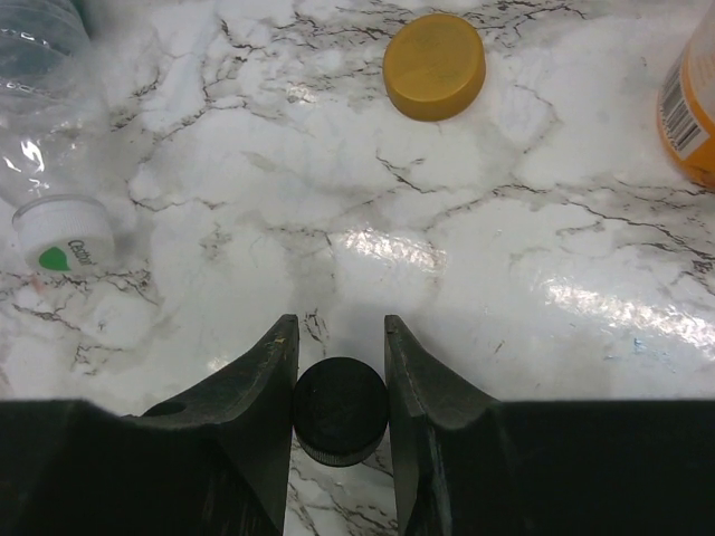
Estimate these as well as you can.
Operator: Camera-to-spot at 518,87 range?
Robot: 16.8 cm
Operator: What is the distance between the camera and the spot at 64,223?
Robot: 16.8 cm
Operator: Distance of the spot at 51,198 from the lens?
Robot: 16.9 cm
